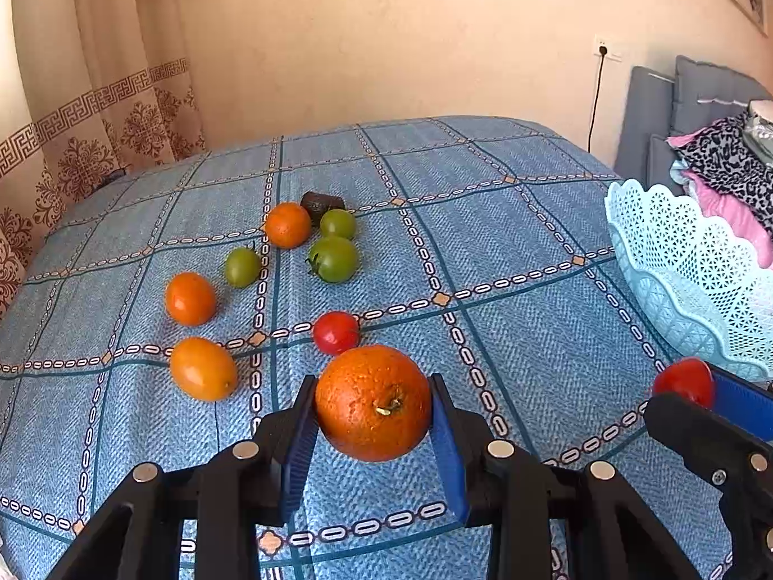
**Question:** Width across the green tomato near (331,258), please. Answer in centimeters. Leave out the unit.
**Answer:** 3.4

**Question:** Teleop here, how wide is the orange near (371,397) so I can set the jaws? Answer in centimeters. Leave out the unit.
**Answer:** 3.5

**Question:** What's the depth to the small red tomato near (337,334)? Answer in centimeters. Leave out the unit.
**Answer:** 19.4

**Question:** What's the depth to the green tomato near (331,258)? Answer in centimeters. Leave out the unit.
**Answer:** 23.4

